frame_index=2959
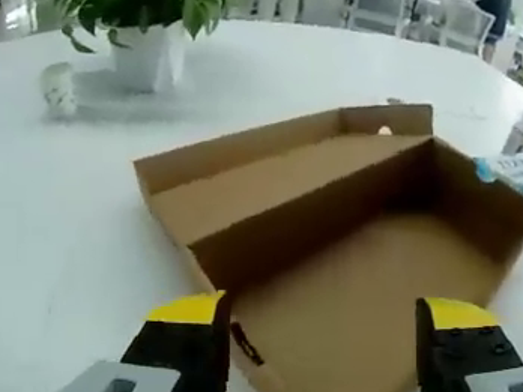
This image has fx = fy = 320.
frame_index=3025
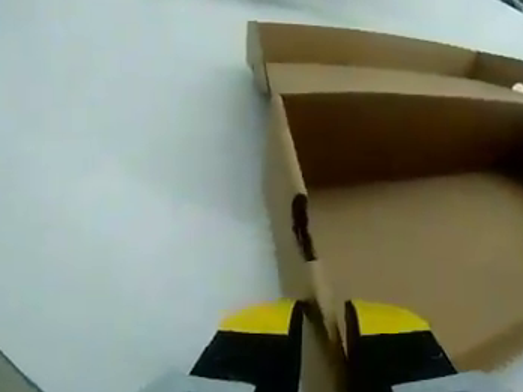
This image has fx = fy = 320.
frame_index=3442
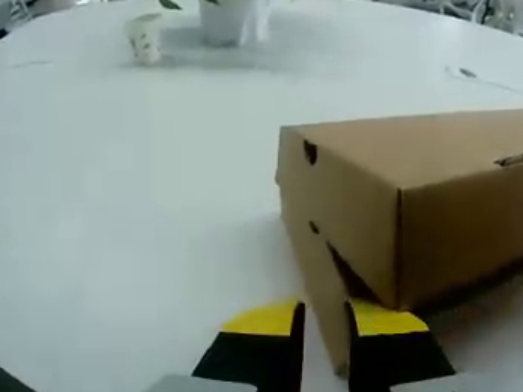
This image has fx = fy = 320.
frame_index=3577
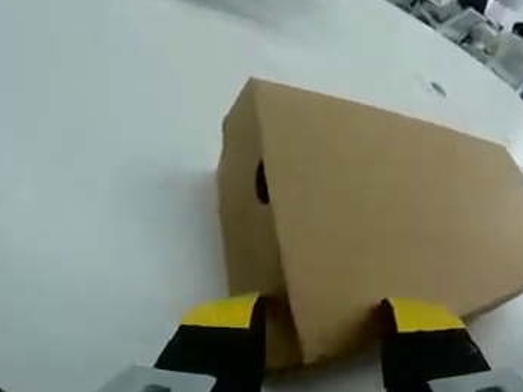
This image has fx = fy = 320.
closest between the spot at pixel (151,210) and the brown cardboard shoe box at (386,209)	the brown cardboard shoe box at (386,209)
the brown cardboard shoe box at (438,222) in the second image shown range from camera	21 centimeters
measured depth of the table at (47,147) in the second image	24 centimeters
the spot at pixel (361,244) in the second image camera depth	20 centimeters
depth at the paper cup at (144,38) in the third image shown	48 centimeters
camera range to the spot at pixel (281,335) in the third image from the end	9 centimeters
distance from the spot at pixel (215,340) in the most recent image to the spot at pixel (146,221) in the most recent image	14 centimeters
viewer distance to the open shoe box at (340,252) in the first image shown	30 centimeters
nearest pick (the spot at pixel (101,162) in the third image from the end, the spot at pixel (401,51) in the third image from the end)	the spot at pixel (101,162) in the third image from the end
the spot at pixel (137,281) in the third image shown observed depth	24 centimeters
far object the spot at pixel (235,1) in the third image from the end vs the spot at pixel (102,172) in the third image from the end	the spot at pixel (235,1) in the third image from the end
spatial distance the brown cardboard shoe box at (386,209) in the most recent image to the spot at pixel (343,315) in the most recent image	6 centimeters
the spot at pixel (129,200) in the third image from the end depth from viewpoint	22 centimeters
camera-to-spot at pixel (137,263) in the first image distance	29 centimeters
